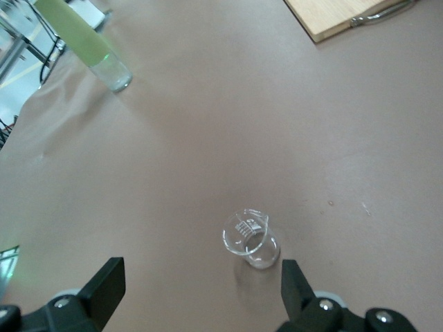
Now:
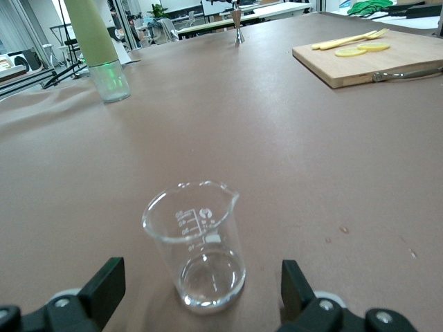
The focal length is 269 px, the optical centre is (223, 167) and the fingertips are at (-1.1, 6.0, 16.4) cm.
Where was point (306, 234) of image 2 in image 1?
[308, 210]
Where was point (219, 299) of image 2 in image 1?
[269, 259]
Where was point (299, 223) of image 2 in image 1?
[304, 202]
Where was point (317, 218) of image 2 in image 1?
[314, 196]
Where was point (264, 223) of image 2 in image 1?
[283, 206]
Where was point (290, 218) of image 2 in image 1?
[298, 199]
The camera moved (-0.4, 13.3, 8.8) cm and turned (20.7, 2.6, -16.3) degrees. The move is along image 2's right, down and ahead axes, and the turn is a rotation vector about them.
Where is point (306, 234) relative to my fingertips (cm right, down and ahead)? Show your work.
Match in image 1: (308, 210)
Lens distortion: small
Corrected for the turn = (308, 210) rotated by (-20.7, -2.6, 16.3) degrees = (274, 343)
Disparity in y = 343 - 234 = 109 px
Pixels from centre = 343 - 167 = 176 px
Depth = (focal length * move down - pixels from centre * move ahead) / disparity = (269 * 13.3 - 176 * 8.8) / 109 = (3577.7 - 1548.8) / 109 = 2028.9 / 109 = 18.6 cm
Right of the camera = (x - centre x) * depth / focal length = (306 - 223) * 18.6 / 269 = 5.7 cm
Down from the camera = (y - centre y) * depth / focal length = (234 - 167) * 18.6 / 269 = 4.6 cm
Offset = (right, down, depth) - fingertips = (5.7, 4.6, 18.6) - (-1.1, 6.0, 16.4) = (6.8, -1.4, 2.2) cm
Between the fingers? no
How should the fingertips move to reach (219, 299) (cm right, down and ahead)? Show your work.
Match in image 1: (269, 259)
Lens distortion: small
Corrected for the turn = (269, 259) rotated by (-20.7, -2.6, 16.3) degrees = (216, 398)
Disparity in y = 398 - 299 = 99 px
Pixels from centre = 398 - 167 = 231 px
Depth = (focal length * move down - pixels from centre * move ahead) / disparity = (269 * 13.3 - 231 * 8.8) / 99 = (3577.7 - 2032.8) / 99 = 1544.9 / 99 = 15.6 cm
Right of the camera = (x - centre x) * depth / focal length = (219 - 223) * 15.6 / 269 = -0.2 cm
Down from the camera = (y - centre y) * depth / focal length = (299 - 167) * 15.6 / 269 = 7.7 cm
Offset = (right, down, depth) - fingertips = (-0.2, 7.7, 15.6) - (-1.1, 6.0, 16.4) = (0.9, 1.7, -0.8) cm
Between the fingers? maybe
